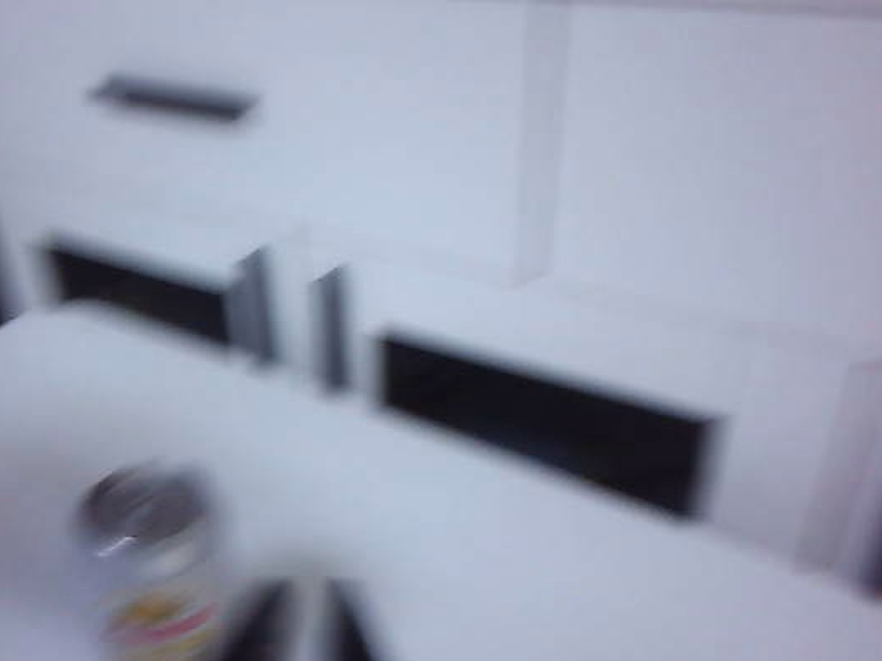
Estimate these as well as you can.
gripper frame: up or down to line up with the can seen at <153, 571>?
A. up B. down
B.
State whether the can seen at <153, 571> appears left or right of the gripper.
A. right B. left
B.
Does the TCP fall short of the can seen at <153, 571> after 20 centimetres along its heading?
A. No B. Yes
A.
